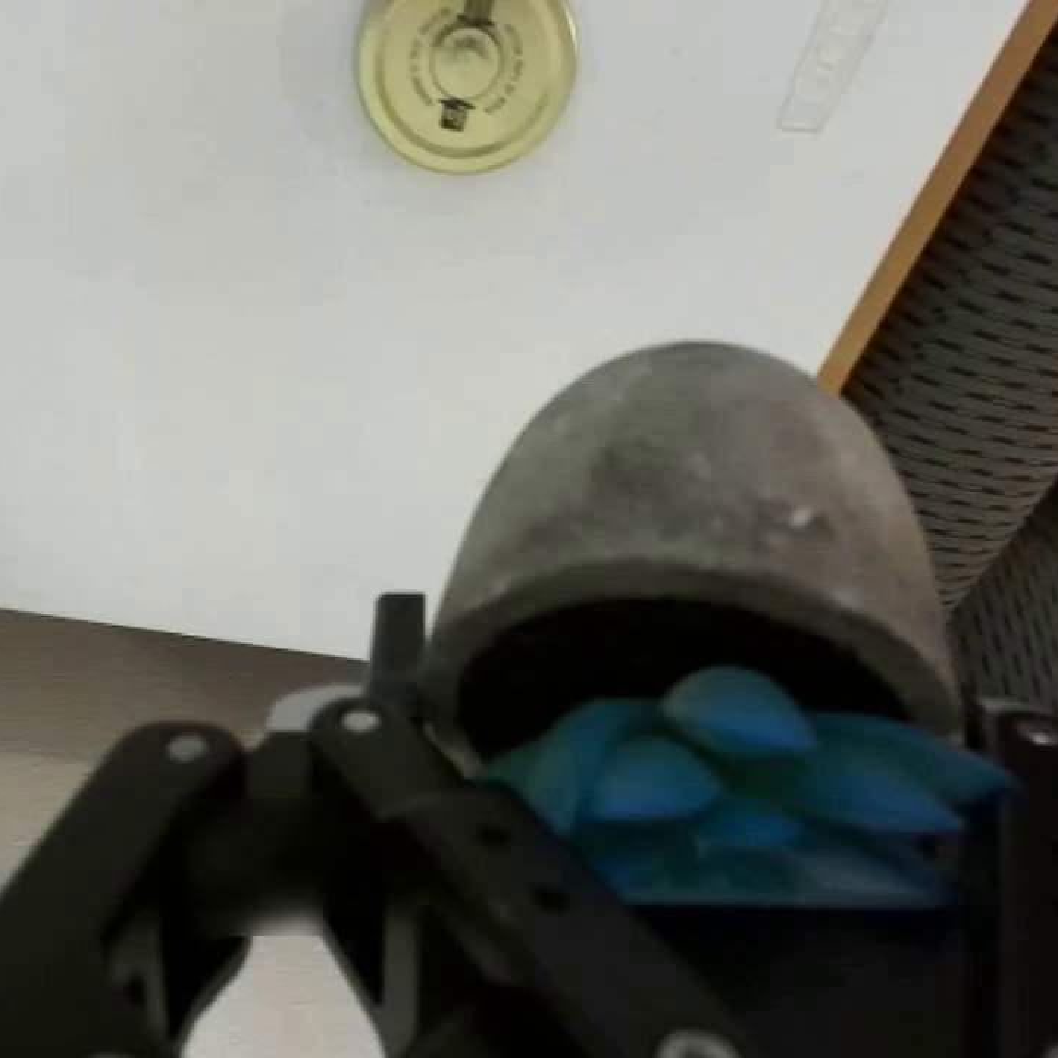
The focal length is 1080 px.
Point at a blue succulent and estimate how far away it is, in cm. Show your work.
Location: (750, 807)
Opposite edges: (491, 782), (1004, 791)
Size in pixels = sqrt((1004 - 491)^2 + (791 - 782)^2) = 513 px
Physical size: about 4.9 cm
Depth = focal length * physical size / size in pixels = 1080 * 4.9 / 513 = 10.3 cm
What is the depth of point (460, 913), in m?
0.087
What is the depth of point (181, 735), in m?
0.115
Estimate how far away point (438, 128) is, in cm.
33.4
